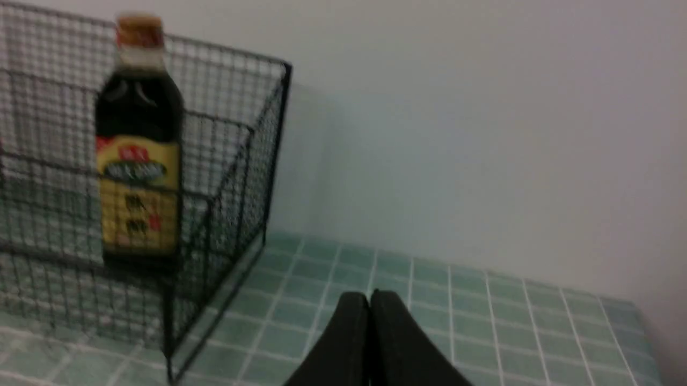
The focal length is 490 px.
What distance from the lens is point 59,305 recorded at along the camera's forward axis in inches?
17.95

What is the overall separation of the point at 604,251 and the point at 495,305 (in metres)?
0.16

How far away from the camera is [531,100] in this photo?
527 mm

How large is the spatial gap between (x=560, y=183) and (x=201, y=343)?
43.2 cm

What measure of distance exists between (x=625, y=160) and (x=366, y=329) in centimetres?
55.0

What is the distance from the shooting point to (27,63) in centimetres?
57.5

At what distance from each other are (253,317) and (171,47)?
30.9 cm

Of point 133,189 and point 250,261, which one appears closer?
point 133,189

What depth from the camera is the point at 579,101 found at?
522 millimetres

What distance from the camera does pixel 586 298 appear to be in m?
0.64

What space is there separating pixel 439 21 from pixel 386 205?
22.7cm

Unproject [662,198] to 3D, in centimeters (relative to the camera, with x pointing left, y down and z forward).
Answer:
(-35.8, -0.4, 56.8)

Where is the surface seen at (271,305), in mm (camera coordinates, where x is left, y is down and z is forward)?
(90, 114, 536)

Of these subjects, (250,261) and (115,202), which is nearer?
(115,202)

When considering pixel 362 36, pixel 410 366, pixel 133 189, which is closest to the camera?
pixel 410 366

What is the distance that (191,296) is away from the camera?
479 millimetres

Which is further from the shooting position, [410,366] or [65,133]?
[65,133]

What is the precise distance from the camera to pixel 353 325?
0.313 feet

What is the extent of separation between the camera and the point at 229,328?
1.632ft

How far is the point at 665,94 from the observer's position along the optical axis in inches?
19.99

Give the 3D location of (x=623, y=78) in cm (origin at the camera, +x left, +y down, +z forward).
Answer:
(-27.8, -12.8, 50.4)

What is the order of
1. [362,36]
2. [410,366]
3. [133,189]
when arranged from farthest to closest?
[362,36] > [133,189] > [410,366]

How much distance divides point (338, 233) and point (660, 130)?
0.39m
